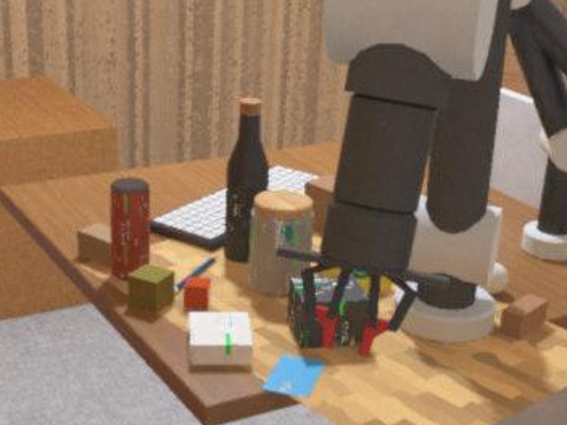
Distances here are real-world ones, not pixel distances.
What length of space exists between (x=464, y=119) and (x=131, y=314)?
19.01 inches

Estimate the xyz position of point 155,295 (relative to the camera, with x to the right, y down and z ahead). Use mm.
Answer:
(-163, 106, 1347)

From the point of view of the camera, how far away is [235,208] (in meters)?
1.492

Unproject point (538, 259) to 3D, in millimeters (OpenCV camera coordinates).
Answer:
(378, 71, 1588)

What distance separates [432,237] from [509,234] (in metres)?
0.418

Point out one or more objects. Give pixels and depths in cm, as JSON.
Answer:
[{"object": "cube", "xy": [197, 292], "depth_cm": 136.8}, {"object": "card", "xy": [293, 375], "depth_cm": 122.6}, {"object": "bottle", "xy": [244, 181], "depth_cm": 147.4}]

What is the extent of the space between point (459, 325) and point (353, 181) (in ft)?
1.948

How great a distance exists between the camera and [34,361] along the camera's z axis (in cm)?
286.7

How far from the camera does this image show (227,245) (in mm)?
1522

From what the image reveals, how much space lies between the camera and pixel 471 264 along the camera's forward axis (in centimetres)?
129.2

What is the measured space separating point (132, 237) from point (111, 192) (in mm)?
66

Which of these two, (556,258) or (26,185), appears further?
(26,185)

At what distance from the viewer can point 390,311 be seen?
139.9cm

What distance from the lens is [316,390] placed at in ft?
3.936

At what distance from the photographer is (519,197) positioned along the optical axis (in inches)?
71.82

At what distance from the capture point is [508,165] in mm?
1837
